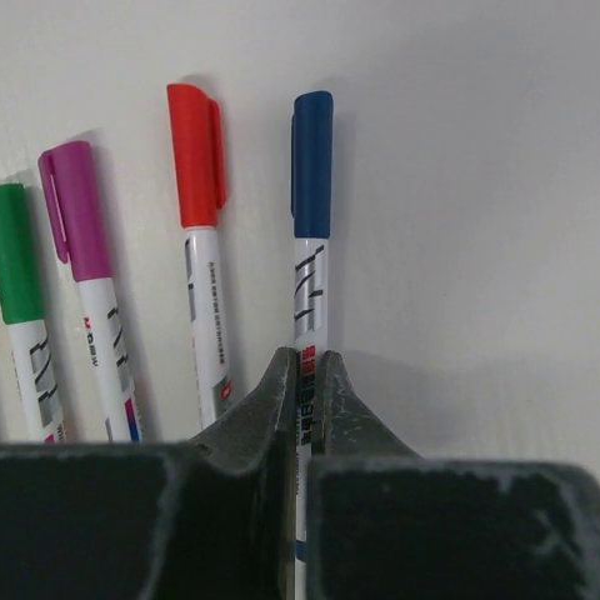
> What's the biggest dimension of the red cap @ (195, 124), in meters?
0.040 m
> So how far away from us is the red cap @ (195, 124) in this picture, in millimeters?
141 mm
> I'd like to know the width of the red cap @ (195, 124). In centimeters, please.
1.4 cm
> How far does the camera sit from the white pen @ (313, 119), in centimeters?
13.9 cm
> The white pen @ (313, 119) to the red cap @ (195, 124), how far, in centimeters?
3.4 cm
